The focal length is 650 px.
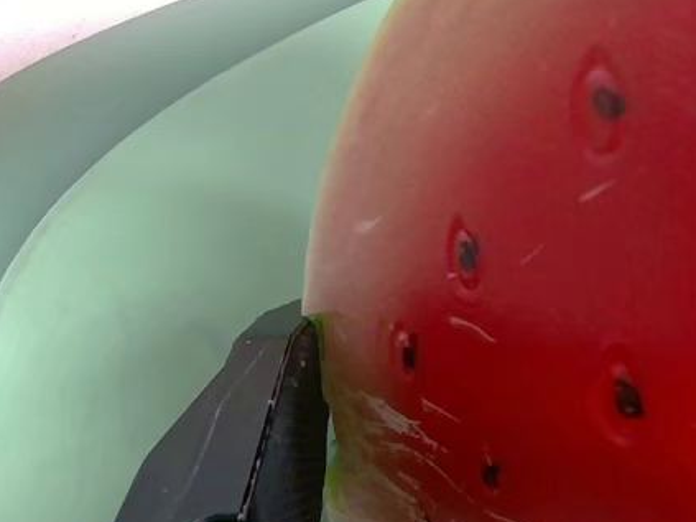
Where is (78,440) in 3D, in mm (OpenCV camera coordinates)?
(-44, 29, 110)

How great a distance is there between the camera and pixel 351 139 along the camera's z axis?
8.3 cm

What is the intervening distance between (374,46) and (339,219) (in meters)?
0.022

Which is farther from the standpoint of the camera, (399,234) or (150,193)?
(150,193)

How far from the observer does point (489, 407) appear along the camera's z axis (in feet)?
0.211

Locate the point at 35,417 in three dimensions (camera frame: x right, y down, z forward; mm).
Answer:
(-51, 26, 111)

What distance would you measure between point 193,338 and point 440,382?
0.060m

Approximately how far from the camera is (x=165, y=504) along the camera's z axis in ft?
0.213

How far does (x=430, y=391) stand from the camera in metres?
0.071

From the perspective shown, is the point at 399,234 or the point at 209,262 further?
the point at 209,262

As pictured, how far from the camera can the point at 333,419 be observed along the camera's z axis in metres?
0.091

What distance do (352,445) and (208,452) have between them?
0.080ft

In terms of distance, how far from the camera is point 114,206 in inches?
5.04

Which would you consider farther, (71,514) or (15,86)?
(15,86)

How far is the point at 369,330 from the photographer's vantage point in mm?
81

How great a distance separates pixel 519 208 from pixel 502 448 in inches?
0.94

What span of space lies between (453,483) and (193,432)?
0.094 ft

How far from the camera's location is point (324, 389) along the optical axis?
9.1 cm

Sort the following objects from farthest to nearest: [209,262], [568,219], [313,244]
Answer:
1. [209,262]
2. [313,244]
3. [568,219]

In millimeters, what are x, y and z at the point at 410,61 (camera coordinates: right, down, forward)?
(7, -22, 72)

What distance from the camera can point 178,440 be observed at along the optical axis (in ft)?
0.234

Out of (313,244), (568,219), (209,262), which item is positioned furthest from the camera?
(209,262)
